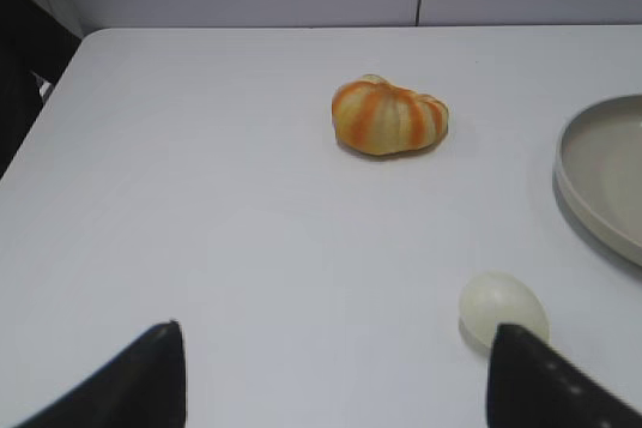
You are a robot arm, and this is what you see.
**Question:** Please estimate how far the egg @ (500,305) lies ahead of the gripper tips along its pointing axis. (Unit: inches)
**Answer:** 8.8 inches from the fingertips.

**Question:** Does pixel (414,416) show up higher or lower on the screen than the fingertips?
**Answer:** In the image, pixel (414,416) appears lower than the fingertips.

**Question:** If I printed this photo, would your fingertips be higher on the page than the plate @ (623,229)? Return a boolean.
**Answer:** False.

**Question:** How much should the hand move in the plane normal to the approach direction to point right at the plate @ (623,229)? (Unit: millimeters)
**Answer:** Move the gripper 226 millimeters to the right and 105 millimeters down.

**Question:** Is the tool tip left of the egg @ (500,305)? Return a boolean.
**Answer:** true

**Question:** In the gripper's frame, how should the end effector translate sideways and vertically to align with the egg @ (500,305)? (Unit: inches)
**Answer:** The in-plane displacement from the gripper axis to the egg @ (500,305) amounts to 4.2 inches to the right and 4.6 inches down.

